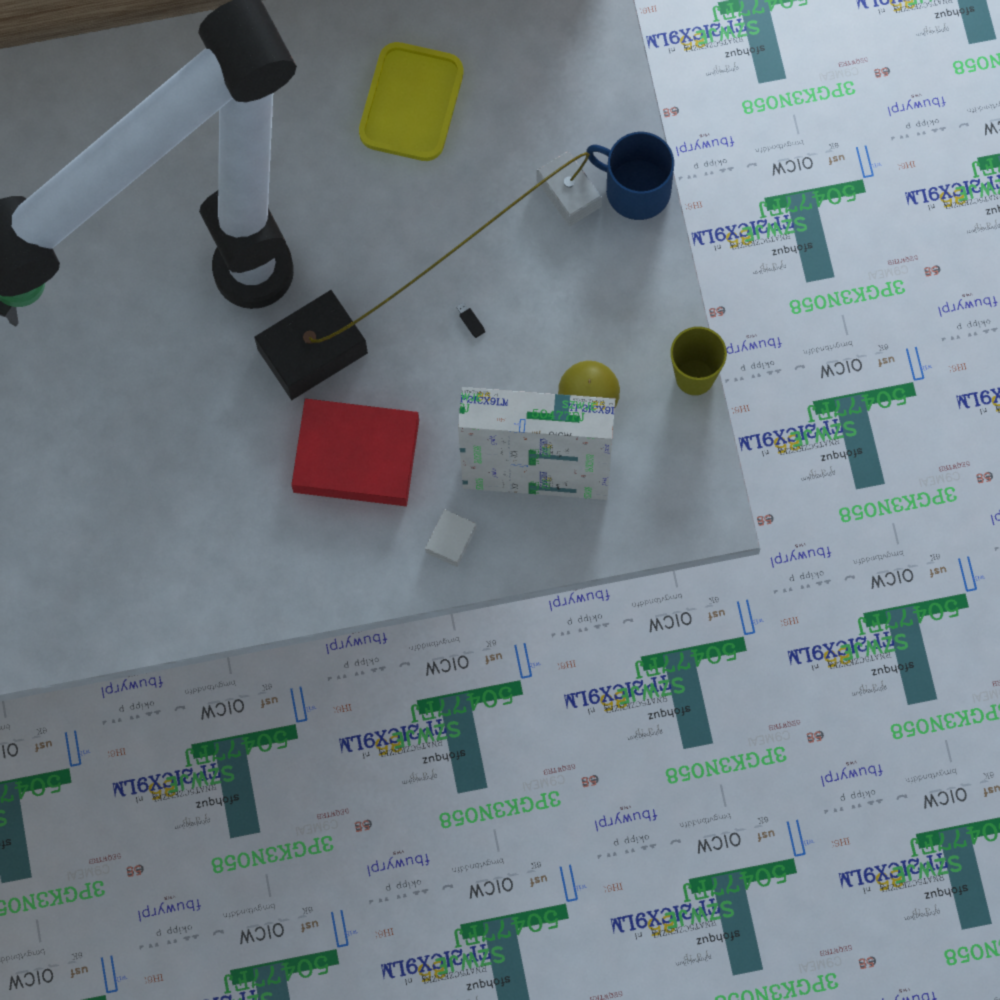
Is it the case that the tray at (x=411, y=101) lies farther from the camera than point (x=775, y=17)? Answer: No
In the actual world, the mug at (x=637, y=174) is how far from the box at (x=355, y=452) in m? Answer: 0.57
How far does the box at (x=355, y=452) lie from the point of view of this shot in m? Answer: 4.14
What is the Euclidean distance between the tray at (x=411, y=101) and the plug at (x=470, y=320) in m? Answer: 0.34
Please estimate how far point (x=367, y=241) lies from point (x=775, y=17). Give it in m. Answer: 1.34
